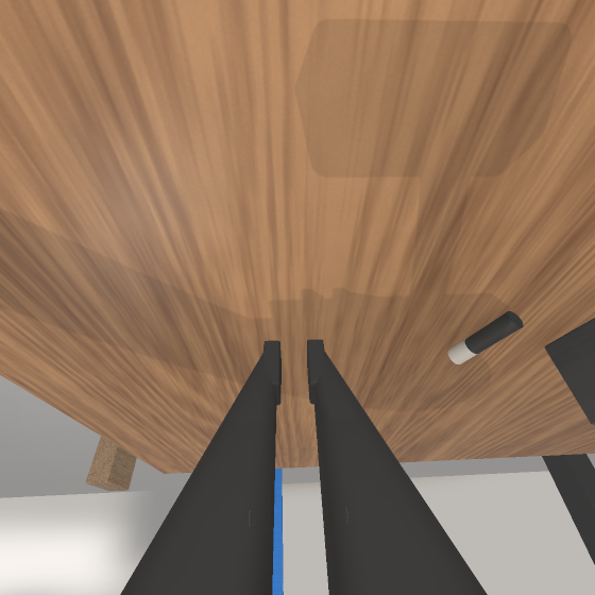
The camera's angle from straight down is 51°.
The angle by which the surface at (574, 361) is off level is 90°.
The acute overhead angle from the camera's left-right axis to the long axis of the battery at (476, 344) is 67°.
